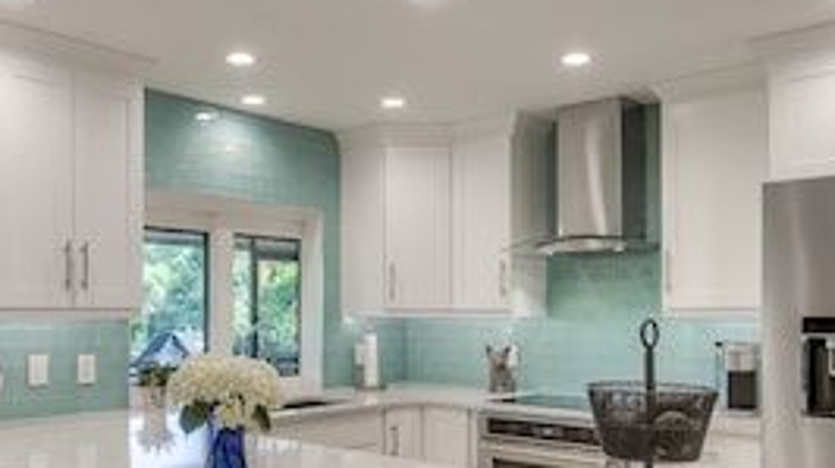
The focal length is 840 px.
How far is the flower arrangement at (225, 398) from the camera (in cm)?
209.8
